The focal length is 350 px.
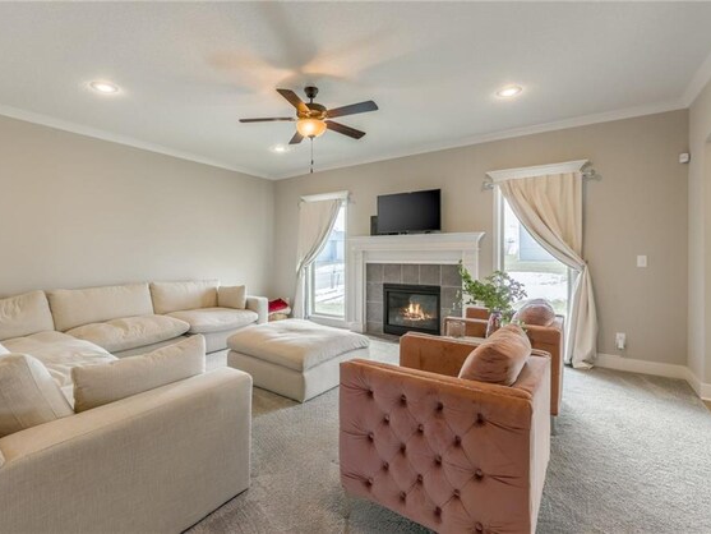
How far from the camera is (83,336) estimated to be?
10.6 feet

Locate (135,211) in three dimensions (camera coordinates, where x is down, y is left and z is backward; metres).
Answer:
(-0.72, 2.85, -4.43)

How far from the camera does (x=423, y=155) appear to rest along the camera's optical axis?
4905 mm

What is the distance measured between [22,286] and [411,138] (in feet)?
15.3

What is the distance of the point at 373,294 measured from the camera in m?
5.34

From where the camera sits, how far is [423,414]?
1.48 metres

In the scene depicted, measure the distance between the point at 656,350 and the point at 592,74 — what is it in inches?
107

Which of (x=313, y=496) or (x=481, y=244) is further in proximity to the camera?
(x=481, y=244)

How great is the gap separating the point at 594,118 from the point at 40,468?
16.3ft

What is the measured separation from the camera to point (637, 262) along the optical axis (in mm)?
3735

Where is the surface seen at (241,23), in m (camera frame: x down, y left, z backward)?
(-1.55, 0.73, -2.21)

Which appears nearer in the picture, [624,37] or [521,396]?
[521,396]

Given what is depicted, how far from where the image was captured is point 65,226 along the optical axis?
380 cm

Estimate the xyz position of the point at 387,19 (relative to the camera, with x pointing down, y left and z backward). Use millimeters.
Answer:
(-1545, -194, -2220)

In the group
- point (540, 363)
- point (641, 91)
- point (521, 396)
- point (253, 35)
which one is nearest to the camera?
point (521, 396)

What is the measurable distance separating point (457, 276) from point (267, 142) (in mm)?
3017

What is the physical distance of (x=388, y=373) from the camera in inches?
62.0

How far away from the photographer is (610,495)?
1919 mm

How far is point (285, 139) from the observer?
4.46 metres

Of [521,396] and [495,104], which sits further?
[495,104]

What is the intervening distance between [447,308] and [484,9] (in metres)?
3.32

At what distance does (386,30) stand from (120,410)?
2.59 metres

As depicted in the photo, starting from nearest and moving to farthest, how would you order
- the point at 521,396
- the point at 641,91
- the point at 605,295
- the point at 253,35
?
the point at 521,396 < the point at 253,35 < the point at 641,91 < the point at 605,295
